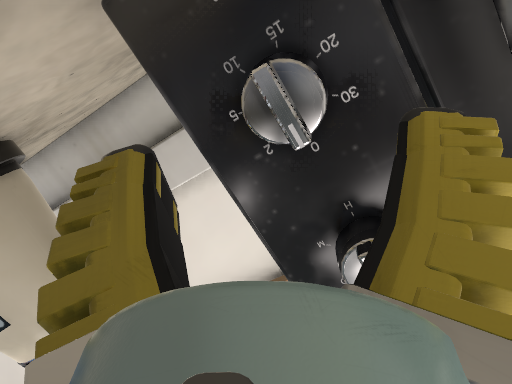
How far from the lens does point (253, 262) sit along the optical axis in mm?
724

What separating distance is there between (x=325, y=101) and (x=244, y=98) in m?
0.035

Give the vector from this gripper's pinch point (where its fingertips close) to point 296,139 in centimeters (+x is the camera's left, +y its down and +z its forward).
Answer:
(-1.0, -1.8, 3.0)

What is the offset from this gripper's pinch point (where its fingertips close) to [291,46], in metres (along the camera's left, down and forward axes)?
(-0.010, -0.063, 0.047)

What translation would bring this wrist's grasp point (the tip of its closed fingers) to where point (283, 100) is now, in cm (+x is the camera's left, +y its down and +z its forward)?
(-0.5, -3.3, 2.5)

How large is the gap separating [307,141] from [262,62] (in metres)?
0.040

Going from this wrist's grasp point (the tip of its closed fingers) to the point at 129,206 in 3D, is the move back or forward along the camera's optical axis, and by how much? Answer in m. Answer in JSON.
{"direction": "back", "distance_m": 0.025}

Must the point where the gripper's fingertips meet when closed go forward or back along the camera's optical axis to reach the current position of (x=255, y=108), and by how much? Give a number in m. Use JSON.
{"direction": "forward", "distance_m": 0.039}

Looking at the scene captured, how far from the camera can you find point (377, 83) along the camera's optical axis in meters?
0.167

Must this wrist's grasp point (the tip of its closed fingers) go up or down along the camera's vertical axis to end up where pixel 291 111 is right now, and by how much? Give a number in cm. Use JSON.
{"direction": "up", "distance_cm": 2.9}

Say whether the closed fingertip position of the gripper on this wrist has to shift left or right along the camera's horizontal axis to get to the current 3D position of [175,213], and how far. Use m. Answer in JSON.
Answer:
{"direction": "left", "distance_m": 0.035}

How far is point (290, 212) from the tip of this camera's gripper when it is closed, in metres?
0.085

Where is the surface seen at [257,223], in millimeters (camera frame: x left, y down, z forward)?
(-1, 18, 206)

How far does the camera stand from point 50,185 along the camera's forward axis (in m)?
0.677

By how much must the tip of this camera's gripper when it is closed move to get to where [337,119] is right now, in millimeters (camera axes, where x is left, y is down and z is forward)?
(-34, -32, 58)

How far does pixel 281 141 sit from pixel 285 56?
0.118 ft

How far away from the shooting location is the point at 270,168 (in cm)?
19.1

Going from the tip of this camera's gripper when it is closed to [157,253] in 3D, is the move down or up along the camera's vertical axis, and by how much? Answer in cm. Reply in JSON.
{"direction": "down", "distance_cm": 1.8}

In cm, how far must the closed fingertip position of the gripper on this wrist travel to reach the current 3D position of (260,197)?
8.1

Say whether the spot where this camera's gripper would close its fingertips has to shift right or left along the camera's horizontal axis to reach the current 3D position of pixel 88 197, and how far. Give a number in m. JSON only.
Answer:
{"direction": "left", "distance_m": 0.053}
